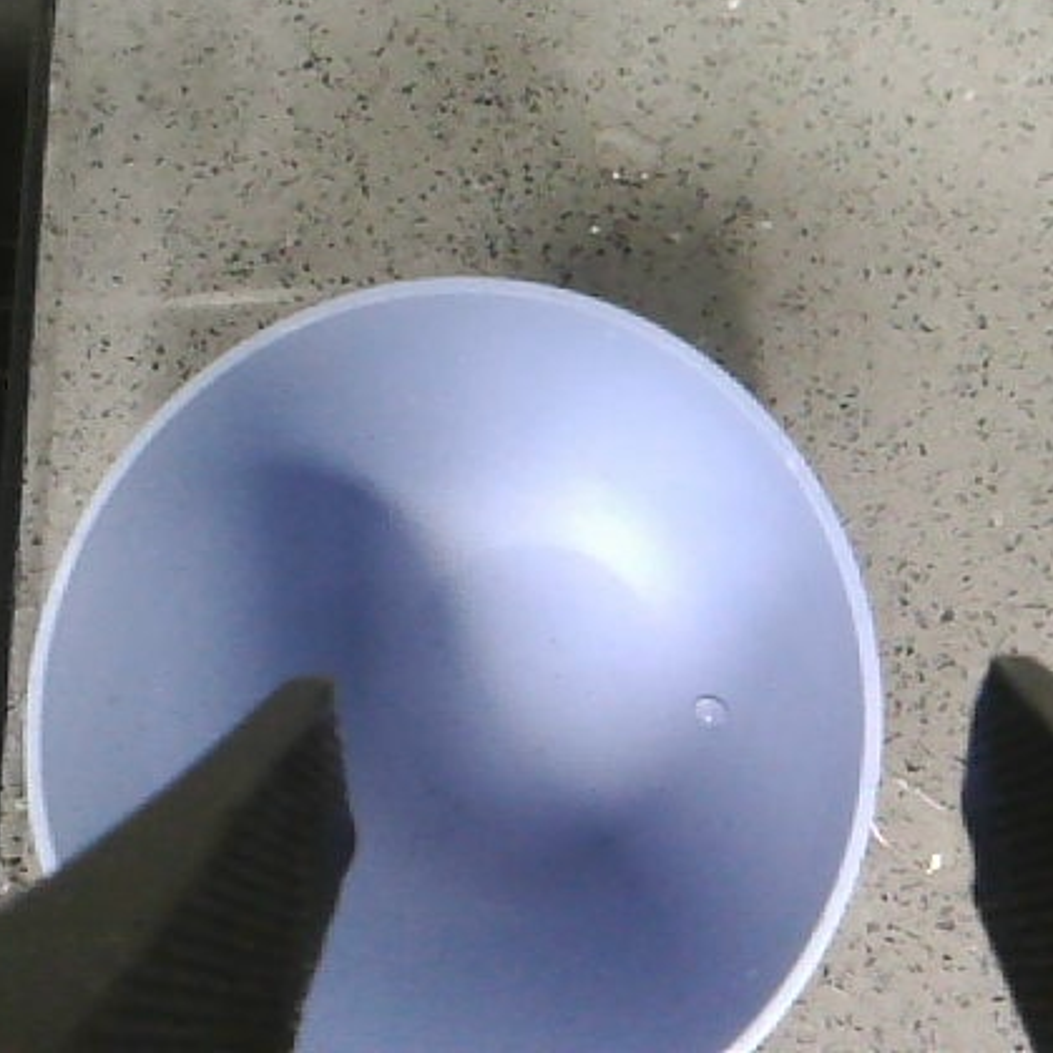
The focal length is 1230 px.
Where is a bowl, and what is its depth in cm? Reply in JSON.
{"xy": [481, 501], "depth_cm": 27.6}
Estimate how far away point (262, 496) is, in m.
0.24
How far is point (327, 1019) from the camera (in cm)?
21.6
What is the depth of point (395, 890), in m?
0.25
